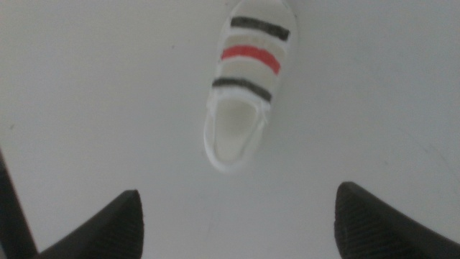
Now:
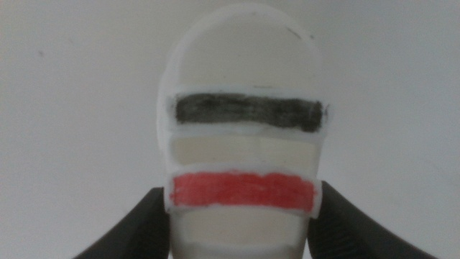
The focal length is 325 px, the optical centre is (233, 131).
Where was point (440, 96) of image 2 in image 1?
[426, 97]
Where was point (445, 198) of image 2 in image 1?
[440, 177]
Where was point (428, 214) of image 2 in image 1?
[428, 189]
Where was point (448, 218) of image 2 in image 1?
[444, 195]
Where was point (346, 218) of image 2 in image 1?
on the gripper
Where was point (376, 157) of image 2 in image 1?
[384, 139]
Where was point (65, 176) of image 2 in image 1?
[176, 137]
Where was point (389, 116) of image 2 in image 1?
[391, 110]
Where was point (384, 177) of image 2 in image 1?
[390, 155]
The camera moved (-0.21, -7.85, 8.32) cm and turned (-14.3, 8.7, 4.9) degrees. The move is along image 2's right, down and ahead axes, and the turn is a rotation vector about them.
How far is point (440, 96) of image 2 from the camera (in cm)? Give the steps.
In image 1: (426, 97)
Lens distortion: small
Corrected for the turn = (426, 97) rotated by (14.3, -8.7, -4.9) degrees = (367, 2)
Disparity in y = 2 - 96 = -94 px
Pixels from centre = 2 - 131 = -129 px
Depth = (focal length * move down - pixels from centre * move ahead) / disparity = (325 * (-7.85) - (-129) * 8.32) / (-94) = (-2551.25 - (-1073.28)) / (-94) = -1477.97 / (-94) = 15.7 cm
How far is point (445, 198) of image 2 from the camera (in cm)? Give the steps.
In image 1: (440, 177)
Lens distortion: small
Corrected for the turn = (440, 177) rotated by (14.3, -8.7, -4.9) degrees = (376, 80)
Disparity in y = 80 - 198 = -118 px
Pixels from centre = 80 - 131 = -51 px
Depth = (focal length * move down - pixels from centre * move ahead) / disparity = (325 * (-7.85) - (-51) * 8.32) / (-118) = (-2551.25 - (-424.32)) / (-118) = -2126.93 / (-118) = 18.0 cm
